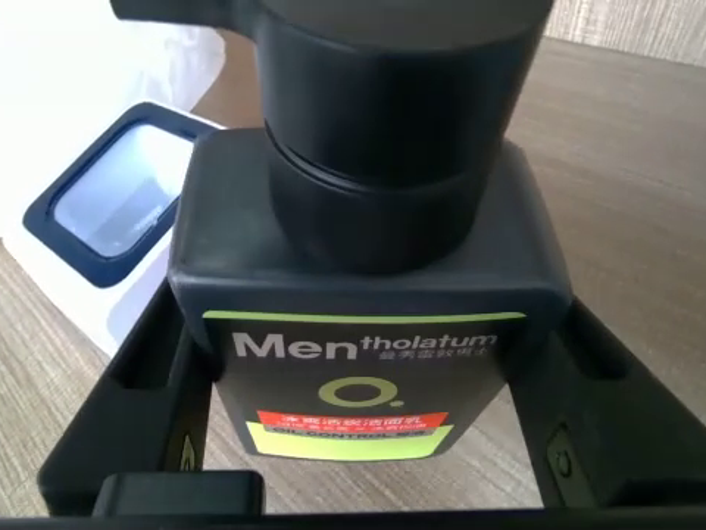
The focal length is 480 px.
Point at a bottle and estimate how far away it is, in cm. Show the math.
Pixel: (366, 274)
Endpoints: (175, 235), (544, 210)
Size in the image = √((544 − 175)² + (235 − 210)²) = 370 px
Actual size ≈ 6.6 cm
Distance from the camera = focal length × actual size ÷ size in the image = 480 × 6.6 ÷ 370 = 8.6 cm
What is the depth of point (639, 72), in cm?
32.2
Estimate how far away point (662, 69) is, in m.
0.316
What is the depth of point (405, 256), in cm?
7.6
